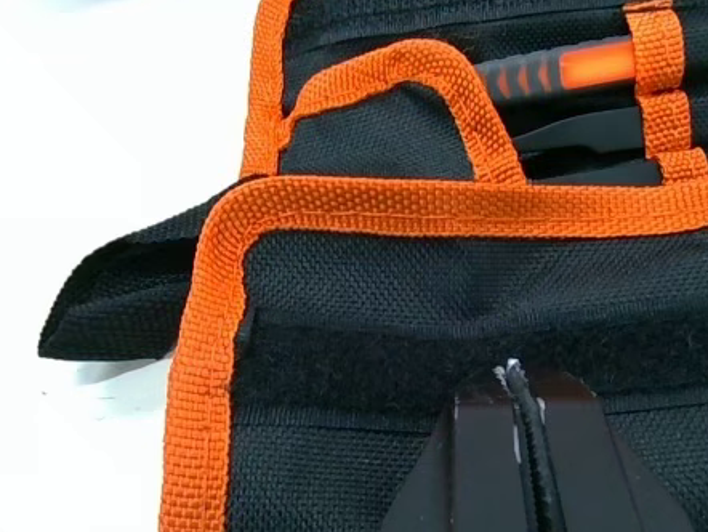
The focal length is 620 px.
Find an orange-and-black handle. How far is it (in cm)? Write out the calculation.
Pixel: (556, 72)
Endpoints: (488, 85), (633, 58)
Size in the image = sqrt((633 - 488)^2 + (85 - 58)^2) = 147 px
Physical size ≈ 3.1 cm
Depth = focal length * physical size / size in the image = 620 * 3.1 / 147 = 13.1 cm
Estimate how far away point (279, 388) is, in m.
0.10
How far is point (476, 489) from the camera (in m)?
0.07
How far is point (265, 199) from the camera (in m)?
0.11
